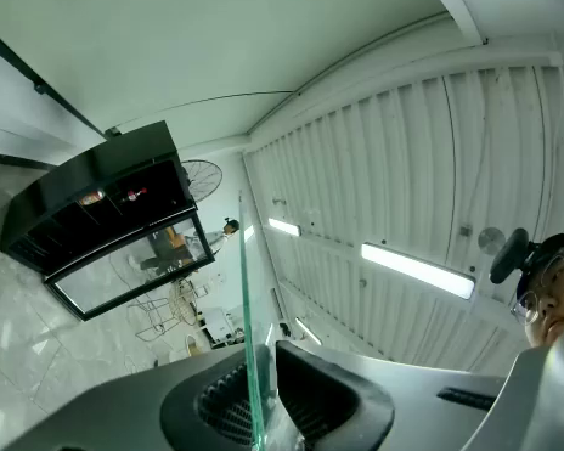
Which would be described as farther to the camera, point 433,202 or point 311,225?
point 311,225

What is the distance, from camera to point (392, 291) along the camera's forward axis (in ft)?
6.76

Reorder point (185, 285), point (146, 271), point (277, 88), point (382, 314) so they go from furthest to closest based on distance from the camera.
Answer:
point (185, 285)
point (382, 314)
point (277, 88)
point (146, 271)

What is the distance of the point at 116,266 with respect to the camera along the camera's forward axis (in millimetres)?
771

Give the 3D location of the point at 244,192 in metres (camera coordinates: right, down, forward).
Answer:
(-0.848, -0.772, 4.192)

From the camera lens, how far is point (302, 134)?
8.616ft

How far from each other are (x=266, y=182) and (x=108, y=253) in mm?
3478

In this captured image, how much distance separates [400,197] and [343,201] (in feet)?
2.64

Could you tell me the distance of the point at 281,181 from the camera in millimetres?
3599

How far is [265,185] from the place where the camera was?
4073 mm

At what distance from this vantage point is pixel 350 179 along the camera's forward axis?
2178mm

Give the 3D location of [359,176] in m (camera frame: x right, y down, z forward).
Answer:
(0.888, -0.573, 2.055)

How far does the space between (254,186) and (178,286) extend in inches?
107.72

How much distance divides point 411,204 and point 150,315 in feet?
9.79

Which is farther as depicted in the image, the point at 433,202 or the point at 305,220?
the point at 305,220

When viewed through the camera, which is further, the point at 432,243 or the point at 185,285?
the point at 185,285

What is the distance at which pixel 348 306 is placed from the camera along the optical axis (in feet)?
9.75

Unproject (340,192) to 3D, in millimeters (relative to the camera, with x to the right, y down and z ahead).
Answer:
(774, -440, 2389)

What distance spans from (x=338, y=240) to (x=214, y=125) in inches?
95.22

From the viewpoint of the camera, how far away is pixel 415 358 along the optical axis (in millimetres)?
1848

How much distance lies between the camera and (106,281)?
75.1 centimetres

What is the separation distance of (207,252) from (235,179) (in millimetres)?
3239

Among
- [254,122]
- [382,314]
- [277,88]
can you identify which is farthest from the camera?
[254,122]
